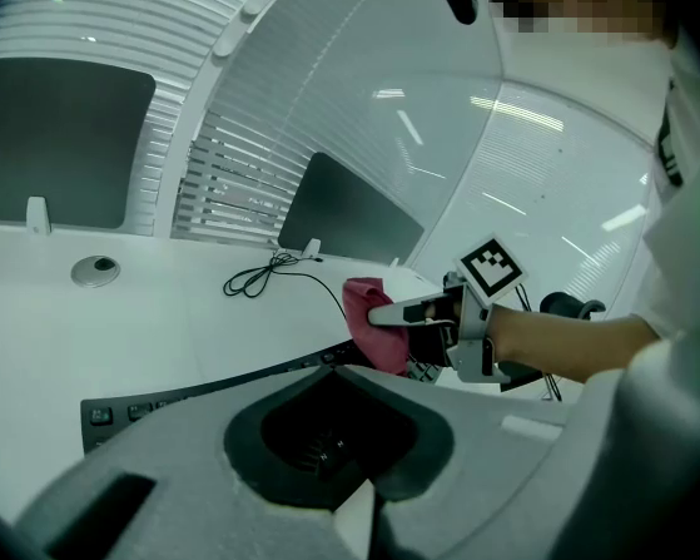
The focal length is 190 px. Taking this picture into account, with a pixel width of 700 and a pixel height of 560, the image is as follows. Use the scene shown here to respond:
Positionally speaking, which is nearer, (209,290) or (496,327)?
(496,327)

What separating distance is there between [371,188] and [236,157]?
1.207 ft

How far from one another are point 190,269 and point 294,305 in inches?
6.89

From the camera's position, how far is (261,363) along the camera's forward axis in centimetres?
17.9

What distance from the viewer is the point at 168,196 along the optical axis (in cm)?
22.0

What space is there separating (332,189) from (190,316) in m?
0.396

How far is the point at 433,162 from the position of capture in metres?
0.735

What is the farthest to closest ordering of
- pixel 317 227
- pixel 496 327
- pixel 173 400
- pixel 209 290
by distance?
pixel 317 227, pixel 209 290, pixel 496 327, pixel 173 400

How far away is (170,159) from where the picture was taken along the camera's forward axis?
7.55 inches

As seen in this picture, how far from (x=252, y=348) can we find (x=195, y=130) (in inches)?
13.88

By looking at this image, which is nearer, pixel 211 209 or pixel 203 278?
pixel 203 278

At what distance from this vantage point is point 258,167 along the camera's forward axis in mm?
322

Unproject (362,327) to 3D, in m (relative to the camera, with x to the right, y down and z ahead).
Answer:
(0.018, 0.065, 0.255)

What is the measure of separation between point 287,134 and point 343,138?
155 mm

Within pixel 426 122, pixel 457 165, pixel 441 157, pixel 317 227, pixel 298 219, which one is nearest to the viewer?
pixel 298 219

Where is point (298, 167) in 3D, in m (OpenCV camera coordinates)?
(-0.113, -0.257, 0.379)

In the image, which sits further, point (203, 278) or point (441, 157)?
point (441, 157)

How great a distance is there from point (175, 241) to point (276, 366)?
1.029 feet

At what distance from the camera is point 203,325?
6.90 inches

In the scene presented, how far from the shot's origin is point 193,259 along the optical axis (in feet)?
0.835

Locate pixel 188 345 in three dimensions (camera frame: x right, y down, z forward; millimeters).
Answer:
(-160, 67, 146)

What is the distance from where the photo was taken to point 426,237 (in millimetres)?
1139

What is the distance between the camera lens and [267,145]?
0.309 metres
